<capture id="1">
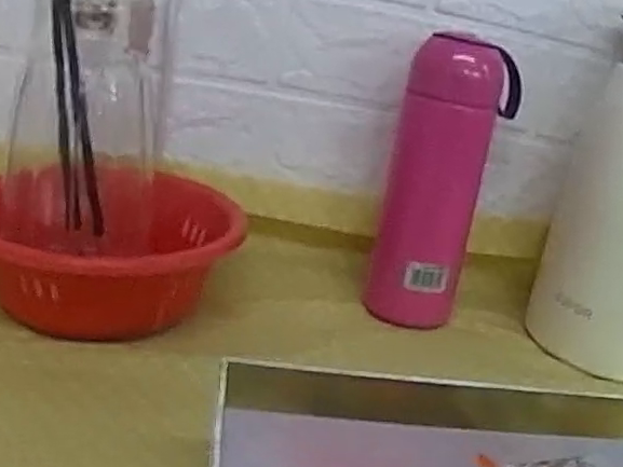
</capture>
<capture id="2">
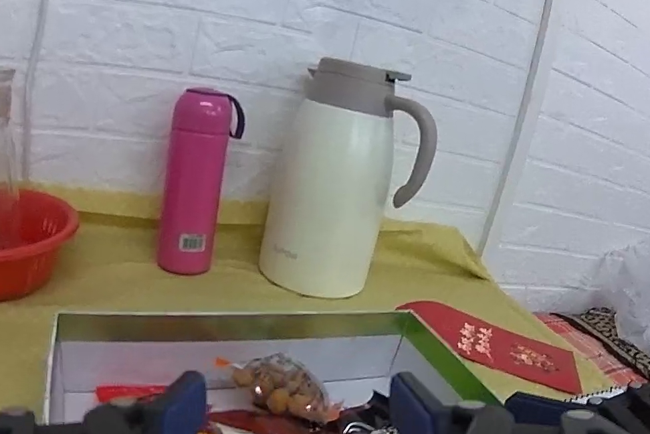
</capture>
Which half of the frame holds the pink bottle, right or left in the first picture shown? right
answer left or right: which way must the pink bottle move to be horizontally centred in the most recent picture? right
